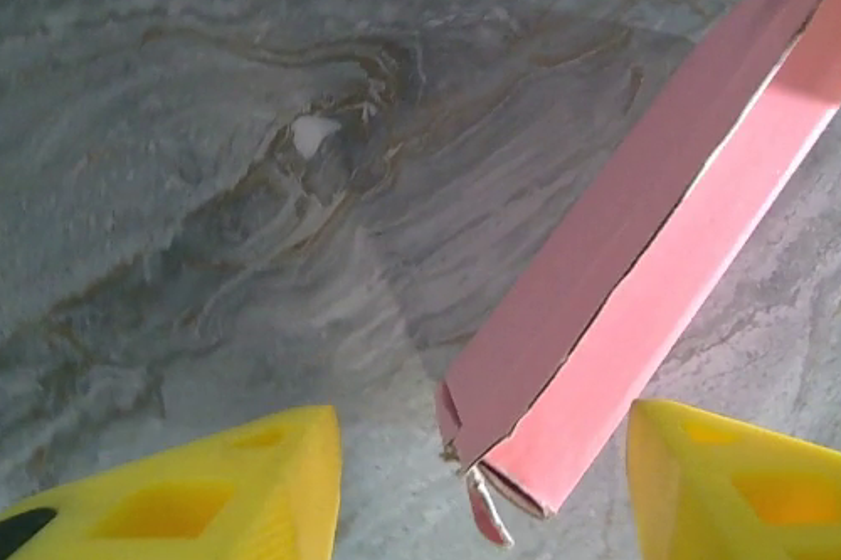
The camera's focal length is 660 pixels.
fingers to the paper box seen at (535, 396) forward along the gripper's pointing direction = 4.3 cm
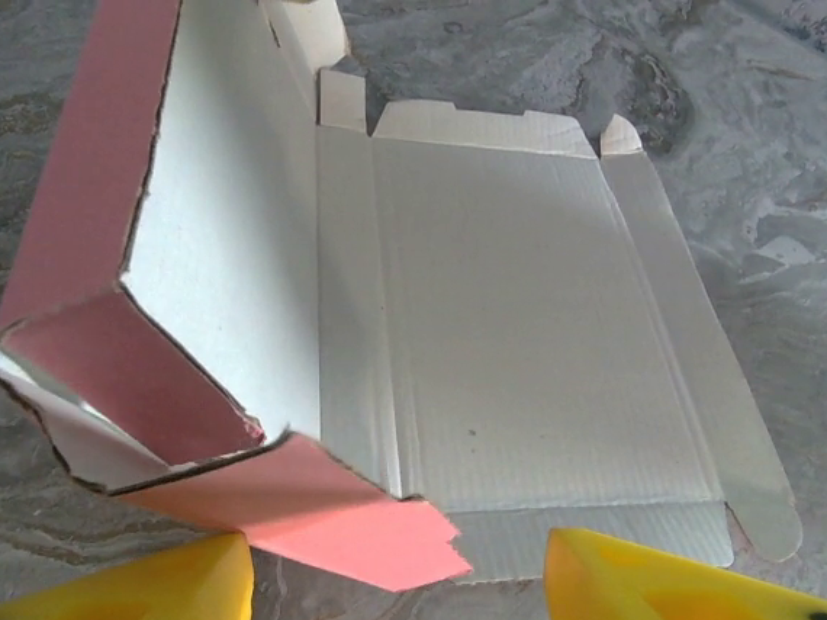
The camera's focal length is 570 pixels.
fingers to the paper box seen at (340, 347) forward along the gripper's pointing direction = 13.5 cm
